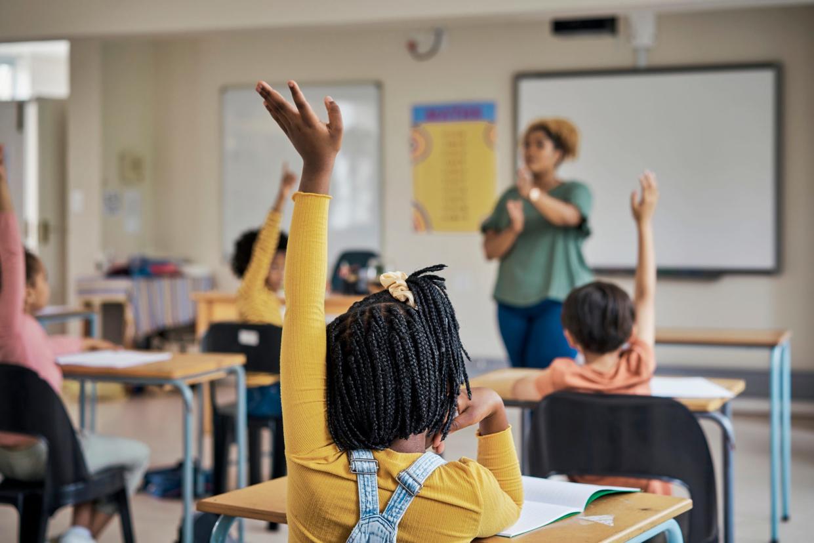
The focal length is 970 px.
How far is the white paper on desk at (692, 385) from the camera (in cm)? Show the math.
Edge pixels: (651, 394), (734, 394)
Real span ~ 21.1 cm
Apparent span = 734 - 651 = 83 px
Depth = focal length * real span / apparent span = 970 * 21.1 / 83 = 246.6 cm
